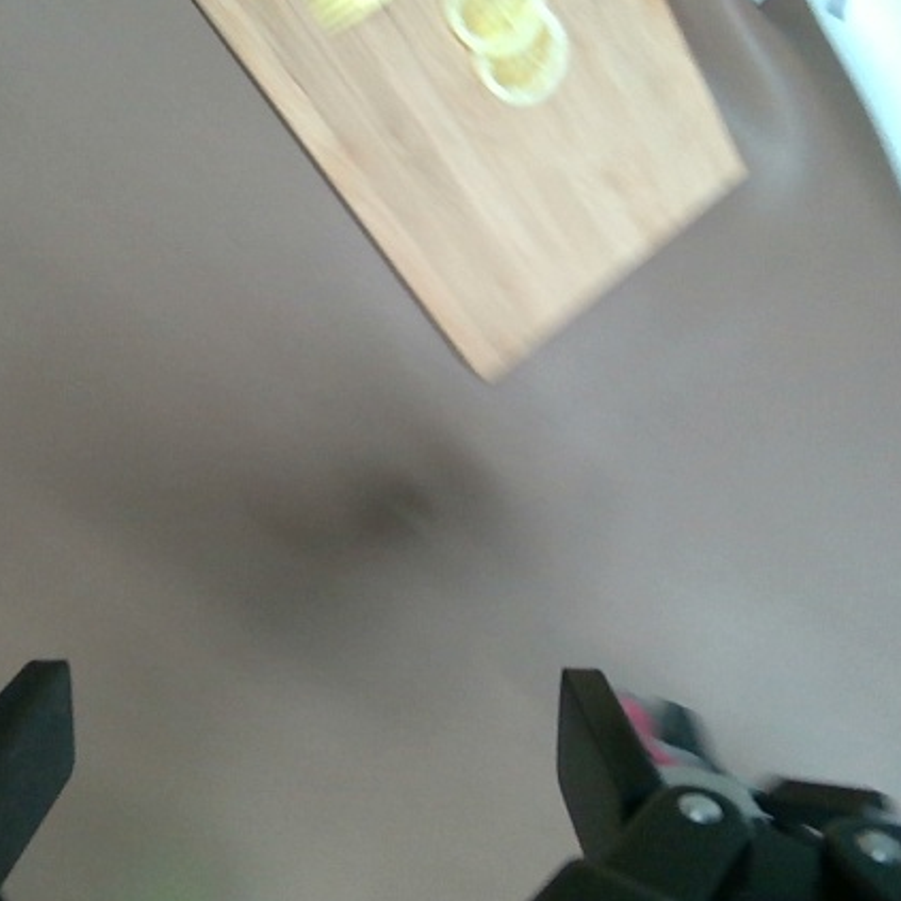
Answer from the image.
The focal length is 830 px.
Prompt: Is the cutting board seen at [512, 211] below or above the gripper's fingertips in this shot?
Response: above

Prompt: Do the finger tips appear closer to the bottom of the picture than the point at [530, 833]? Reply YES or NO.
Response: NO

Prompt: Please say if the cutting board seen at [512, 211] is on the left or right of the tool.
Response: right

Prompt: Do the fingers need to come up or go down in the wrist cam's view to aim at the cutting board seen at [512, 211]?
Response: up

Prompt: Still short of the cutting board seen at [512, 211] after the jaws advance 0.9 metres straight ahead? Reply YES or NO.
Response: NO

